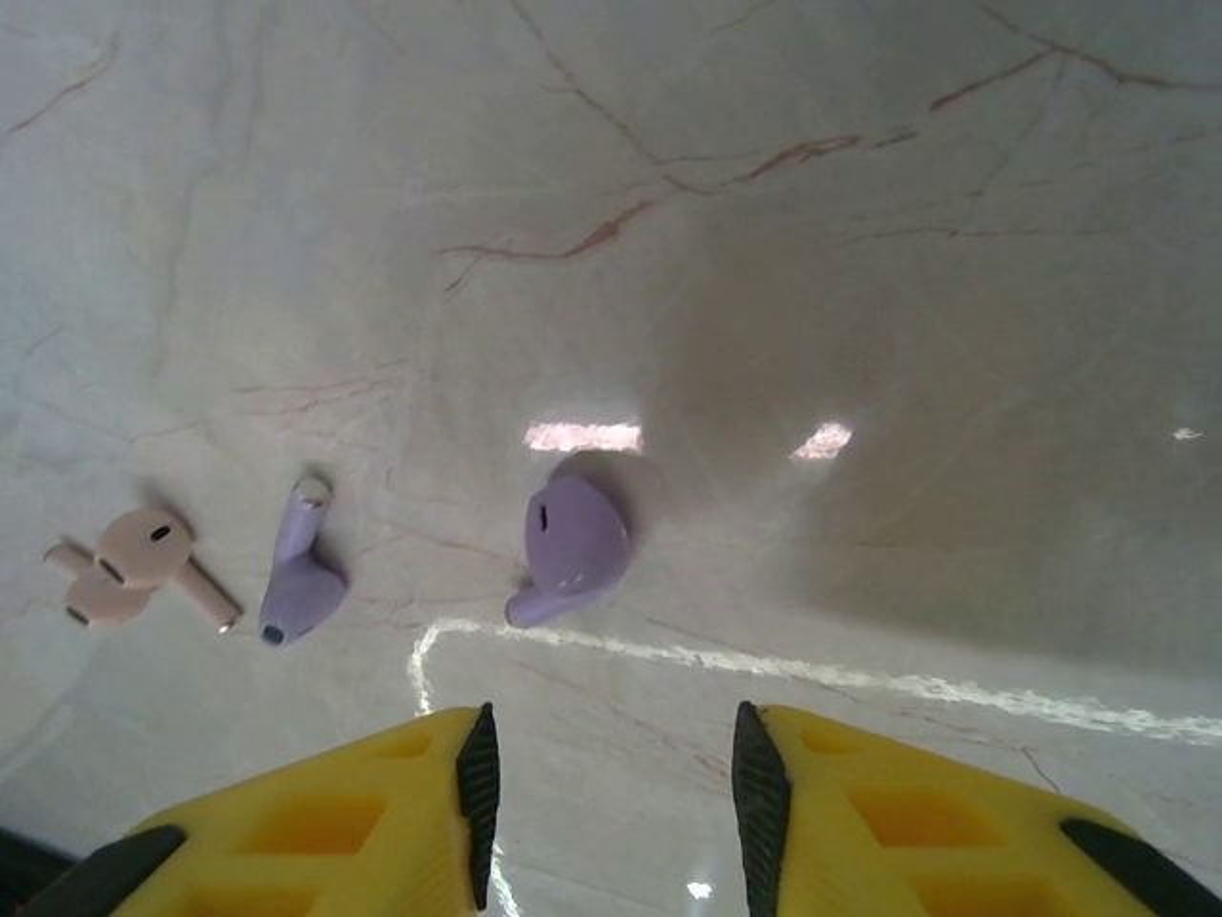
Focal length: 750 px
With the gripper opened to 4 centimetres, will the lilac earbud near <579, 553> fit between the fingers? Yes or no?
yes
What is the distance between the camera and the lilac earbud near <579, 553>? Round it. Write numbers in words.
ten centimetres
